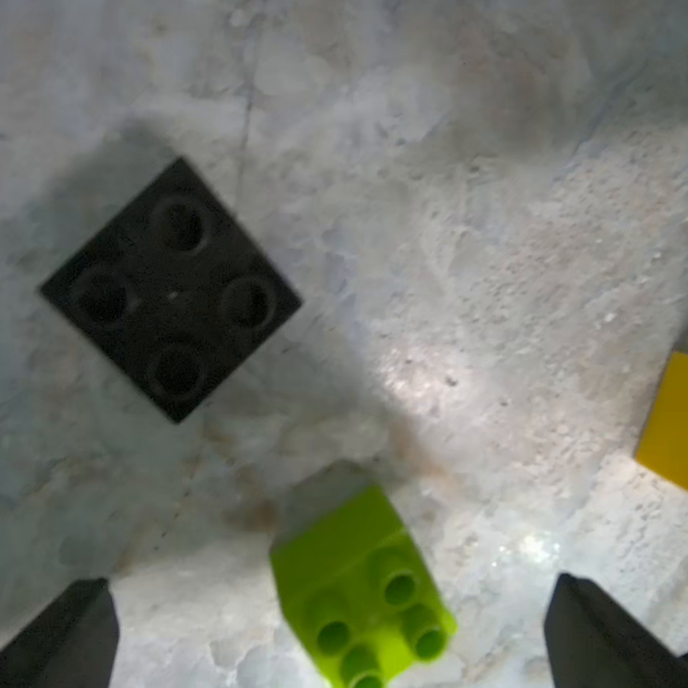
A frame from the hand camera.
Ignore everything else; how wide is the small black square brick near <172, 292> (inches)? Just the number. 1.2
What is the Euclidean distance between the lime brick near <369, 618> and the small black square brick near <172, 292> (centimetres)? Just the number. 7.7
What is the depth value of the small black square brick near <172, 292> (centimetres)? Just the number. 8.3
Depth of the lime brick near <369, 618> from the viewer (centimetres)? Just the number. 10.6
